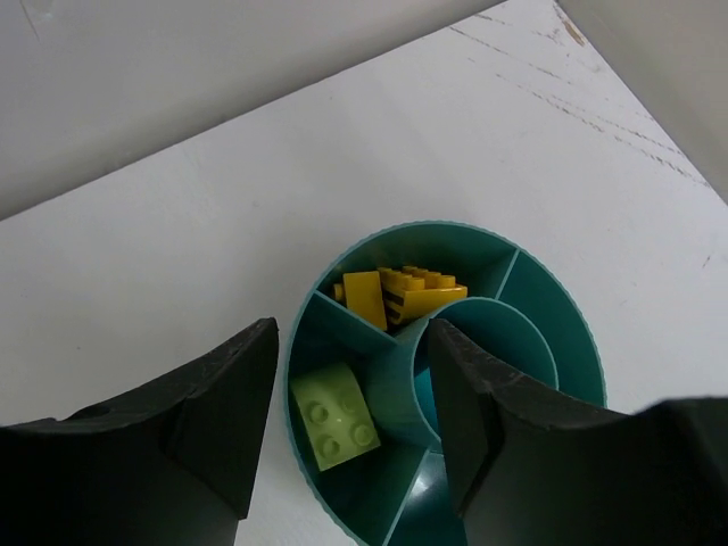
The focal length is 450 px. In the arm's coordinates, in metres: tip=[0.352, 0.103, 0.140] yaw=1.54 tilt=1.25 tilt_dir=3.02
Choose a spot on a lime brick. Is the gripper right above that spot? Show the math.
Lime brick: at (333, 419)
Spot straight below the gripper: (310, 367)
Offset right in the picture: about 0.009 m
Offset up in the picture: about -0.027 m
Picture right, in the arm's axes = (cos(yaw), sin(yaw)) = (cos(1.54), sin(1.54)) = (0.031, 1.000)
Picture up, in the arm's axes = (-sin(yaw), cos(yaw)) = (-1.000, 0.031)
Move = offset right * picture right + offset up * picture up = 0.009 * (0.031, 1.000) + (-0.027) * (-1.000, 0.031) = (0.027, 0.008) m
Target = tip + move = (0.352, 0.103) + (0.027, 0.008) = (0.379, 0.111) m
Length of the move = sqrt(0.027^2 + 0.008^2) = 0.028 m
Lined up (within 0.02 m)? 0.028 >= 0.02, so no
